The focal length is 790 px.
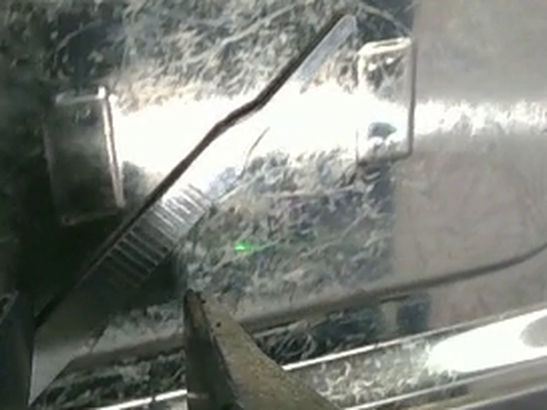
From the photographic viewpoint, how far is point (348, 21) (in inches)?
5.76

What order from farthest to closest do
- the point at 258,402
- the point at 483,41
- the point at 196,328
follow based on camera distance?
the point at 483,41 > the point at 196,328 > the point at 258,402

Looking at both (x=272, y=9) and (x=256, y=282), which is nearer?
(x=272, y=9)

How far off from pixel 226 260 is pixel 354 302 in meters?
0.03

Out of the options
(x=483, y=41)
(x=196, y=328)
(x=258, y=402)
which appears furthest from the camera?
(x=483, y=41)

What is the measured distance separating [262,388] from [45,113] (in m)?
0.07

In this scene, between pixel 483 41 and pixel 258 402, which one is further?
pixel 483 41

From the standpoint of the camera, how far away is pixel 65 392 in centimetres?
15.8

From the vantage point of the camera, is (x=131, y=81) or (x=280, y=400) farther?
(x=131, y=81)

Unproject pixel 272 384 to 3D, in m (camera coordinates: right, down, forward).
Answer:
(0.000, 0.022, 0.099)

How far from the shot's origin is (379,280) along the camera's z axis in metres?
0.17

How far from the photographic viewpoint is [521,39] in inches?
6.37

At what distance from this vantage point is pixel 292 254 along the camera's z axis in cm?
16.3

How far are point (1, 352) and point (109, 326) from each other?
4.6 cm

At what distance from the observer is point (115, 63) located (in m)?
0.13

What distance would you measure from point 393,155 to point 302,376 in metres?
0.05

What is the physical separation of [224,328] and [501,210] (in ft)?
0.27

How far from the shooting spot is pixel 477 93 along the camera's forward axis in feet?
0.54

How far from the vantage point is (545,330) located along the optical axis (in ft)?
0.65

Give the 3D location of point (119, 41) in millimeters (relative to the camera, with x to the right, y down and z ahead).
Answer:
(-27, -28, 132)

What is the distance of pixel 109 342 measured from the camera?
157 millimetres

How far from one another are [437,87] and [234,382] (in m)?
0.08

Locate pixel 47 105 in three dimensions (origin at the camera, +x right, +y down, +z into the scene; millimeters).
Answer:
(-39, -17, 132)
